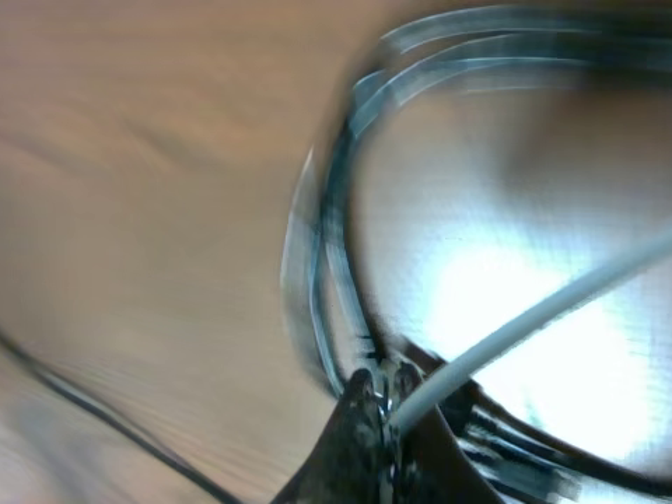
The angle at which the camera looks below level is 52 degrees.
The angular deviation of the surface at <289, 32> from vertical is 90 degrees.
